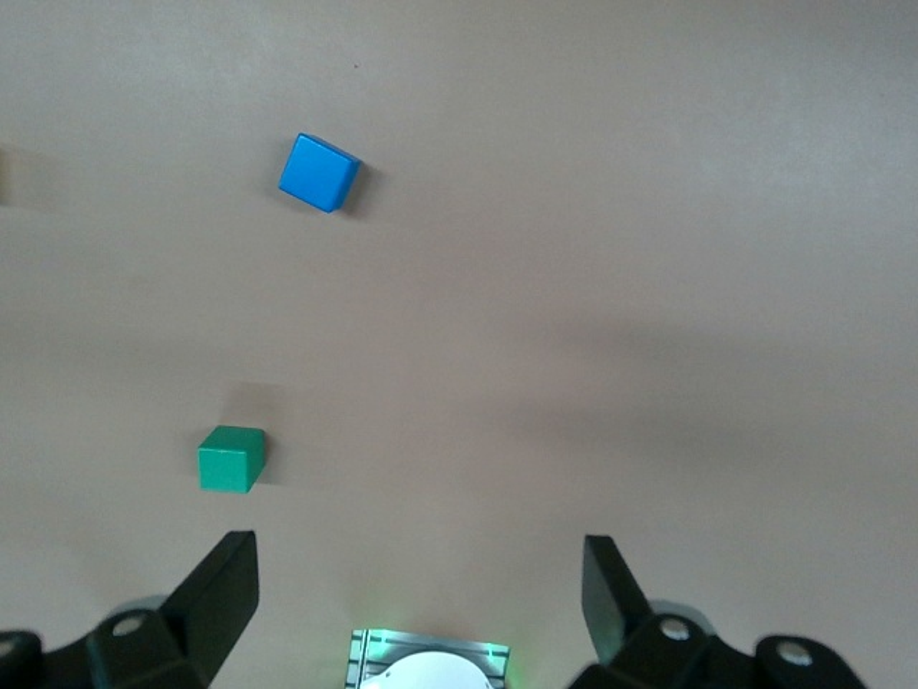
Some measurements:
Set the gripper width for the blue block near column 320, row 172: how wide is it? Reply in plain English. A gripper closing on the blue block near column 320, row 172 needs an opening of about 0.054 m.
